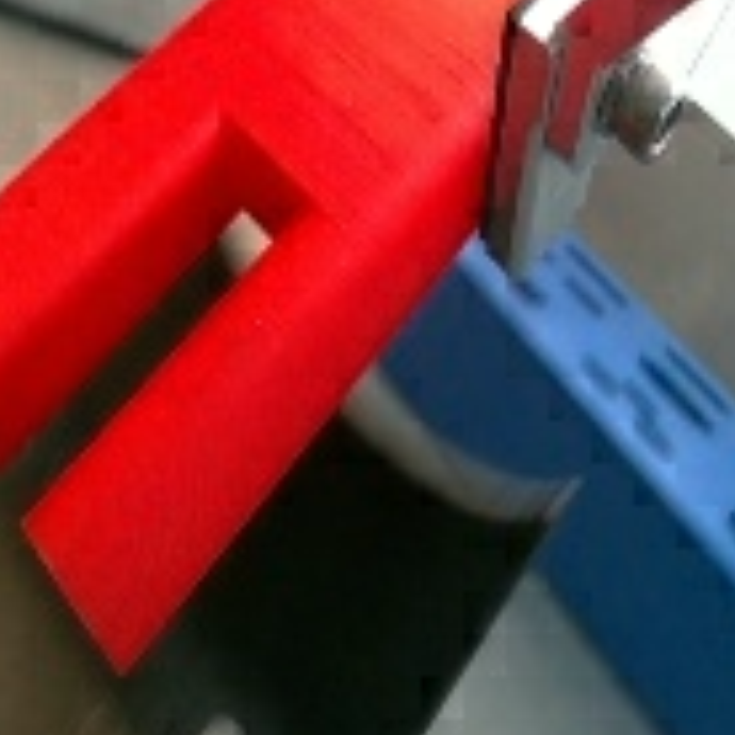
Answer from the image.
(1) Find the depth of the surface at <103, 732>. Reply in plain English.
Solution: Around 0.153 m.
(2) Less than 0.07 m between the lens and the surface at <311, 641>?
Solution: no
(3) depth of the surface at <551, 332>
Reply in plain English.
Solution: Its depth is about 0.333 m.
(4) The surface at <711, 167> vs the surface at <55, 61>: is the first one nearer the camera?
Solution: no
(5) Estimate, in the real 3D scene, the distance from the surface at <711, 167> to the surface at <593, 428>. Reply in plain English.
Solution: That's roughly 0.305 m.
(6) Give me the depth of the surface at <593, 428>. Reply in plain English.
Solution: I'd say 0.300 m.
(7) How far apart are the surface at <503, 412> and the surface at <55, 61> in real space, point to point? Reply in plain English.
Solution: About 0.218 m, straight-line.
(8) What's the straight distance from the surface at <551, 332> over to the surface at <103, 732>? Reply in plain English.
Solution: Close to 0.225 m.
